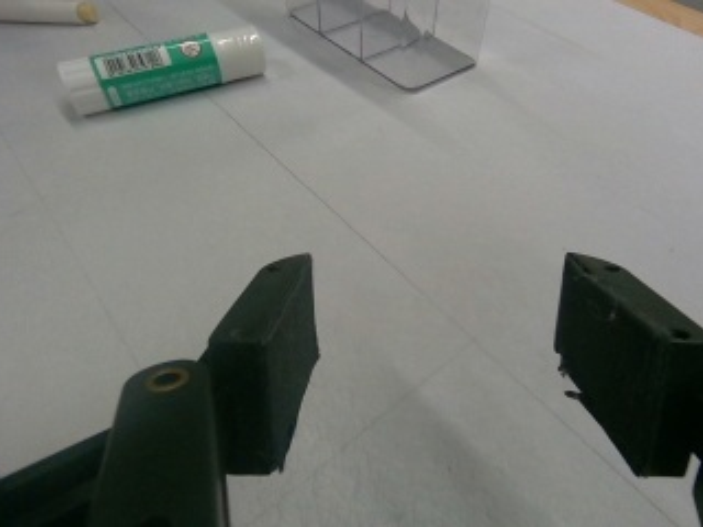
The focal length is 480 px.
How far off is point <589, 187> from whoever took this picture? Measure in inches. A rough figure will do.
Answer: 8 inches
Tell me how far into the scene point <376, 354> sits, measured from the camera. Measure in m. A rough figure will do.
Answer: 0.16 meters
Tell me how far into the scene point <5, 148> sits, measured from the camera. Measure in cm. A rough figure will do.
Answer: 23 centimeters
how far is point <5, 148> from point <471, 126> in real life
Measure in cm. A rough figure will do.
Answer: 22 centimeters
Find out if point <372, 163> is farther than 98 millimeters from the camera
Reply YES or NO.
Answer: YES
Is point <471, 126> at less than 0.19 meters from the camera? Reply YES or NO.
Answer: NO
